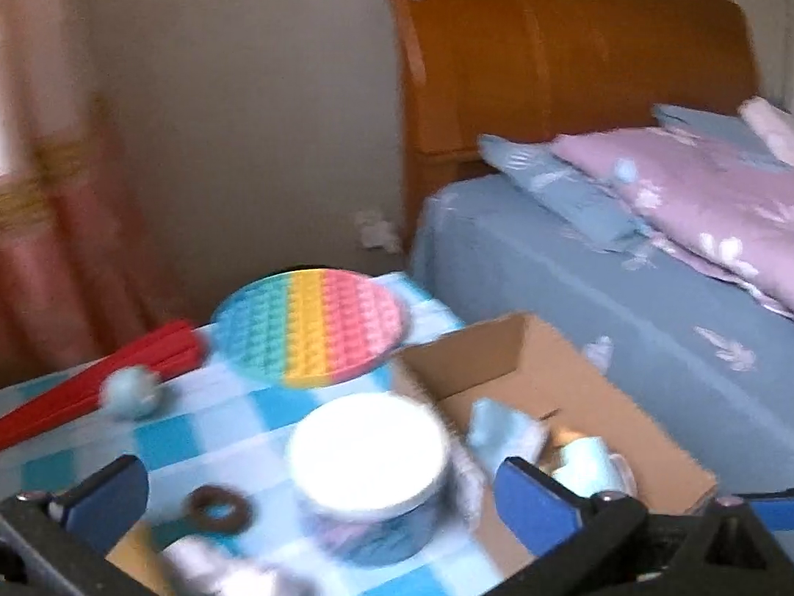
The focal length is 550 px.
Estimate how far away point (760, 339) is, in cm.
63.5
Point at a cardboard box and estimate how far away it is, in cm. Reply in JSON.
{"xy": [513, 360], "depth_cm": 46.2}
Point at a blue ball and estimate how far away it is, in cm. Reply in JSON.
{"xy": [129, 394], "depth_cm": 44.5}
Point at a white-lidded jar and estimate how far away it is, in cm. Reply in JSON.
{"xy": [370, 456], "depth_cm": 32.6}
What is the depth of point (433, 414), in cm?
35.1
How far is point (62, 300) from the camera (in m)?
0.564
